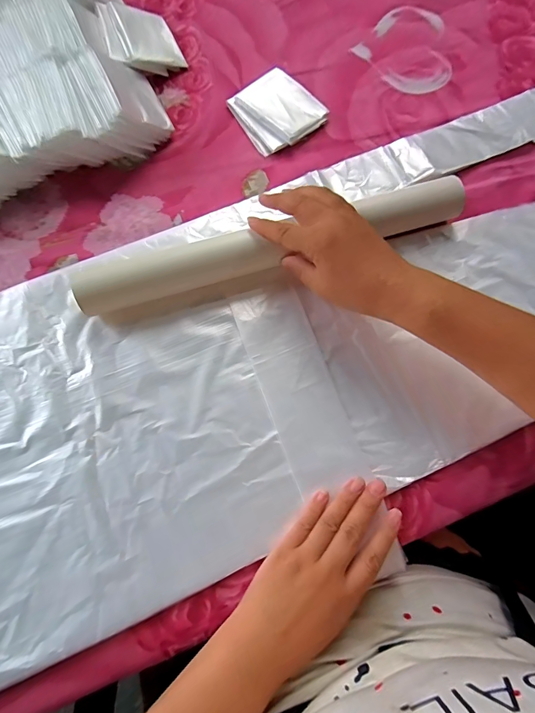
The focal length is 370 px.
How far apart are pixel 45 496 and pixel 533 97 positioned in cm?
62.3

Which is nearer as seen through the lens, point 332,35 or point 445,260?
point 445,260

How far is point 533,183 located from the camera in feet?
1.252

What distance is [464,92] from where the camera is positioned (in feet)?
1.364

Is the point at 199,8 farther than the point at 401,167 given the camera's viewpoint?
Yes

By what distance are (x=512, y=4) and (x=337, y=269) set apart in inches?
18.05

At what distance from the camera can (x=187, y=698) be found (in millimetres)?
244

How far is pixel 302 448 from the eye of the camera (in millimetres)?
316

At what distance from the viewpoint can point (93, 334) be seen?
0.337 metres

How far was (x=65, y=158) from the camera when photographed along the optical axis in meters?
0.355

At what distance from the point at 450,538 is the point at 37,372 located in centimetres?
42.2

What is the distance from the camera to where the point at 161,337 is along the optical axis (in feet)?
1.107

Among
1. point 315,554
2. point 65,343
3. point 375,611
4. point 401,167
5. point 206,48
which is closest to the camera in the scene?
point 315,554

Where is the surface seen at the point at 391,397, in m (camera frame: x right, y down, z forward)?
(0.111, 0.036, 0.329)

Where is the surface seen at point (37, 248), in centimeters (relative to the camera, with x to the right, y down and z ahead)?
(-22.3, -10.5, 35.7)

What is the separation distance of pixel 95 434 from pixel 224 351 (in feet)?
0.430

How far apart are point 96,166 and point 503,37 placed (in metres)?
0.489

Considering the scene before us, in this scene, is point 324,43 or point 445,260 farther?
point 324,43

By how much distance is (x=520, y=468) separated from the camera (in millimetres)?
323

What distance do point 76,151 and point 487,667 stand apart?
1.649 feet

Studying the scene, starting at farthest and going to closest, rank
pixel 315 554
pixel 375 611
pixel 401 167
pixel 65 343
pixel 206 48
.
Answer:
pixel 206 48
pixel 401 167
pixel 65 343
pixel 375 611
pixel 315 554

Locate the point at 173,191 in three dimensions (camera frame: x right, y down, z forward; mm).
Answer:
(-97, -170, 378)

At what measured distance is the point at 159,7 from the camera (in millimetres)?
437
